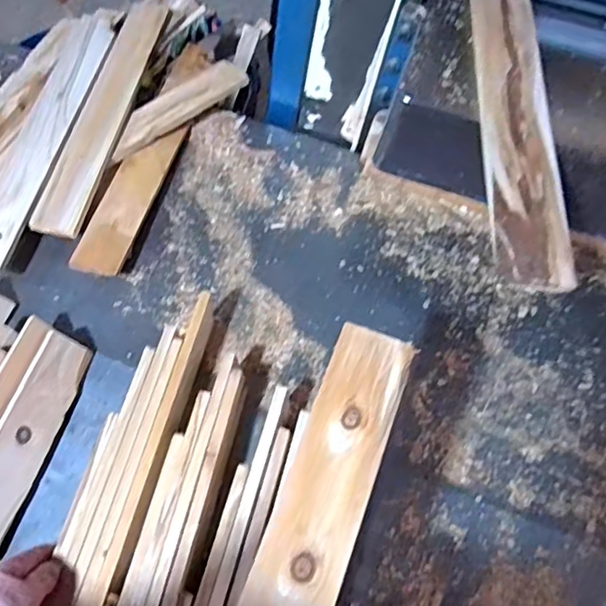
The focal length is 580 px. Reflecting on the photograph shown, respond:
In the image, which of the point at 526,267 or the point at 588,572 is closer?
the point at 526,267

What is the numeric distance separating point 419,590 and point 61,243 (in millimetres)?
649

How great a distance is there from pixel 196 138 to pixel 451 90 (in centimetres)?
41.7

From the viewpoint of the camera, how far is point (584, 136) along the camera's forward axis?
67.7cm

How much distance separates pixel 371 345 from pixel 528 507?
36.0 cm

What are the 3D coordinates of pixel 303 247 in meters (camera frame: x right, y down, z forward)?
(-0.003, -0.083, 0.875)

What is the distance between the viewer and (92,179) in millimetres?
821

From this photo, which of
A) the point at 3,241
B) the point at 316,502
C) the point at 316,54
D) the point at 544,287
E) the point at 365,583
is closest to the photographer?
the point at 316,502

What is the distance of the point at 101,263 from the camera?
0.781m

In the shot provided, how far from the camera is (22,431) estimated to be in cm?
64.7

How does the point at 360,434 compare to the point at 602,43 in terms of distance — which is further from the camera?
the point at 602,43

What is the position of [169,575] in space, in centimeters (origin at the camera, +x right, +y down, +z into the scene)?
(-14.0, 28.4, 57.8)

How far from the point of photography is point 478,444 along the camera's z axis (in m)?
0.767

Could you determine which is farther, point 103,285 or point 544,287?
point 103,285

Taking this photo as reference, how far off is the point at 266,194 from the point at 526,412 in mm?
484

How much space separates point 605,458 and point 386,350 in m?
0.424

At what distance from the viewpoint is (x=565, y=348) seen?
0.851 metres

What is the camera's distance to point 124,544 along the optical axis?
0.586 m

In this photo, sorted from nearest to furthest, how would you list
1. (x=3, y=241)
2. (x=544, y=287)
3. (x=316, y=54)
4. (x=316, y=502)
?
(x=316, y=502) < (x=544, y=287) < (x=3, y=241) < (x=316, y=54)

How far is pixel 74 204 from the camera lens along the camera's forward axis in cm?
79.2

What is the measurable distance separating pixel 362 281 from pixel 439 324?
0.123 m

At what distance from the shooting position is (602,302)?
0.898m

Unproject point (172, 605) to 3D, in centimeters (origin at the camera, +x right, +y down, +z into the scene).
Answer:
(-13.4, 30.9, 56.7)
